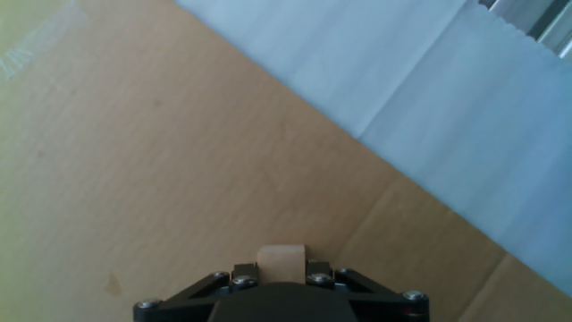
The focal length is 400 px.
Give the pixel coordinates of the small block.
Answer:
(281, 265)

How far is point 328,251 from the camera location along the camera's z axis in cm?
21.2

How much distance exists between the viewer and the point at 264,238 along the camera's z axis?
0.214 meters
